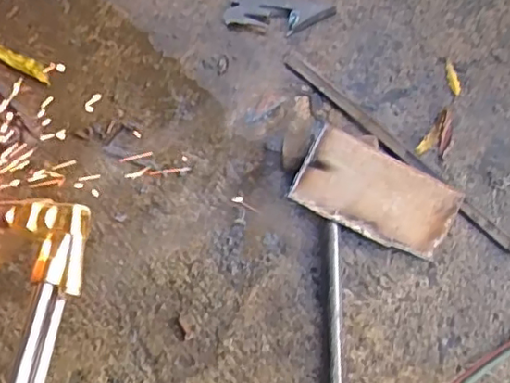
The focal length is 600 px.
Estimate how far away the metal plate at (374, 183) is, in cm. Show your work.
Endpoints: (304, 158), (447, 234)
Real size ≈ 26.9 cm
Apparent size = √((447 − 304)² + (234 − 158)²) = 162 px
Depth = focal length × real size / apparent size = 600 × 26.9 / 162 = 99.6 cm
